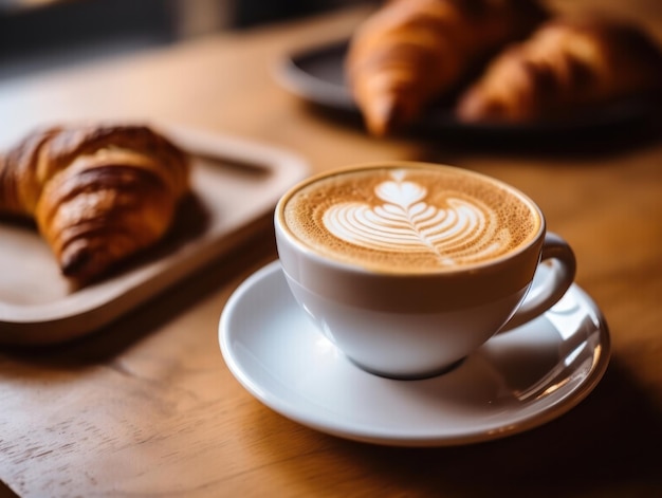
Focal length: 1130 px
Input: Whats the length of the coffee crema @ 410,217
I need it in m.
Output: around 0.099m
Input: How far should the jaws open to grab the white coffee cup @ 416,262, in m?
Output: Close to 0.110m.
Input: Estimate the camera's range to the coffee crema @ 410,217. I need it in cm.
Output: The coffee crema @ 410,217 sits about 44.0cm away.
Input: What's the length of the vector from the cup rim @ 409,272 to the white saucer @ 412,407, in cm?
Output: Best guess: 5.2cm.
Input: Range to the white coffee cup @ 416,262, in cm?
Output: Approximately 40.7cm.
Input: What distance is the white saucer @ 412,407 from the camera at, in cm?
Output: It's 41.2cm away.
